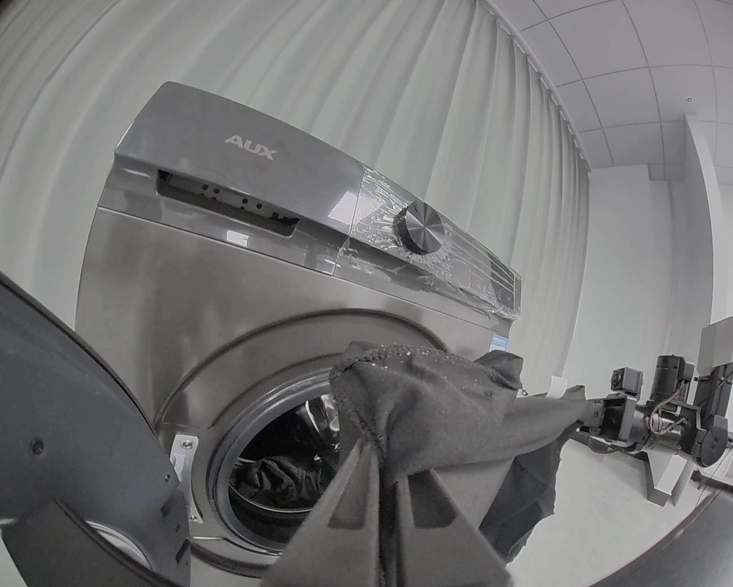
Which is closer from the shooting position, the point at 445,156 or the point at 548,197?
the point at 445,156

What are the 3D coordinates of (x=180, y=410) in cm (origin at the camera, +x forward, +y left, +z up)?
(17.2, 17.1, -10.3)

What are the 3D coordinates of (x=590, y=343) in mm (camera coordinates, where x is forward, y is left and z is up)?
(1701, -2138, -445)

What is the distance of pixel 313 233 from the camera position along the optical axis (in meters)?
0.207

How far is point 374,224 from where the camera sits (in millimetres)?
234

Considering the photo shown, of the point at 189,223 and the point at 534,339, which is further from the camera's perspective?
the point at 534,339

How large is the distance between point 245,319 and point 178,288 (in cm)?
6.0

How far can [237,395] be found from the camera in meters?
0.200

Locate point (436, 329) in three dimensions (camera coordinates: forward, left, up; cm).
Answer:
(30.1, -9.1, -4.7)

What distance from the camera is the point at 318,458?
22.12 inches

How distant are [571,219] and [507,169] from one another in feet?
3.966

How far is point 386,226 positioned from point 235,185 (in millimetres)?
144

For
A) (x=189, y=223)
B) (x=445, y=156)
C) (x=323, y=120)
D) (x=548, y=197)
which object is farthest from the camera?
(x=548, y=197)

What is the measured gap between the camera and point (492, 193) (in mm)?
968

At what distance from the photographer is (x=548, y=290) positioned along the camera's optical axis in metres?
1.395

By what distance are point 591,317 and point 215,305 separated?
9.205 ft

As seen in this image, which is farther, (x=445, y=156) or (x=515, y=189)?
(x=515, y=189)

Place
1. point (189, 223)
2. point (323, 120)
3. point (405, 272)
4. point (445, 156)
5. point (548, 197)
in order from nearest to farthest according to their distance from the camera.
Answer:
point (189, 223), point (405, 272), point (323, 120), point (445, 156), point (548, 197)

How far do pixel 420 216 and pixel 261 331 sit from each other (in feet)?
0.650

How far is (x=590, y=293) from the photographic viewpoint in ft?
5.983

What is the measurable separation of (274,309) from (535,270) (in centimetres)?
153.0

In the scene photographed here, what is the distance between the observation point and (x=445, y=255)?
28.9 cm

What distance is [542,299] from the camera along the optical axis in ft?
4.442
